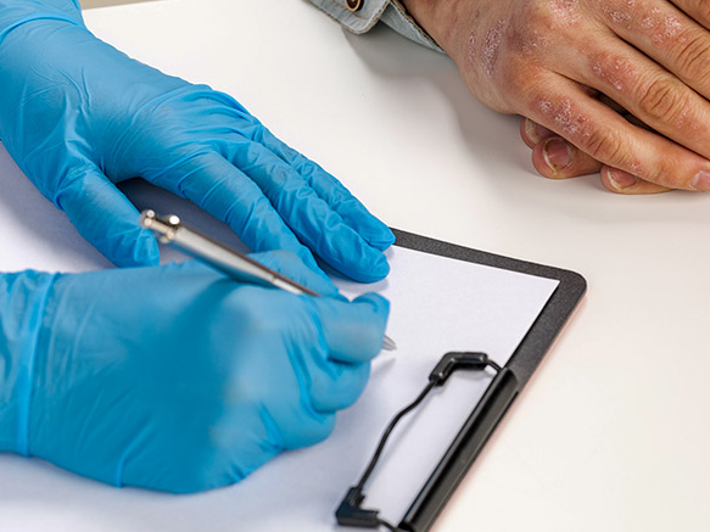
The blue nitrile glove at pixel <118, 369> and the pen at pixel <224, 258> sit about 68 millimetres from each other.
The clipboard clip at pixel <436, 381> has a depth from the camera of 590 millimetres.
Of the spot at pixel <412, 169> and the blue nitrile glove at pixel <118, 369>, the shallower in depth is the blue nitrile glove at pixel <118, 369>.
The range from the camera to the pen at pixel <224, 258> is 541 millimetres.
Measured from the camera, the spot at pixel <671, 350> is 612 millimetres away.
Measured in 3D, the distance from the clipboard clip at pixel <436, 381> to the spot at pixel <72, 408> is 137 millimetres.
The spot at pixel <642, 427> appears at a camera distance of 583 millimetres.
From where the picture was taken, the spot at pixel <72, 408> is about 569 millimetres away.
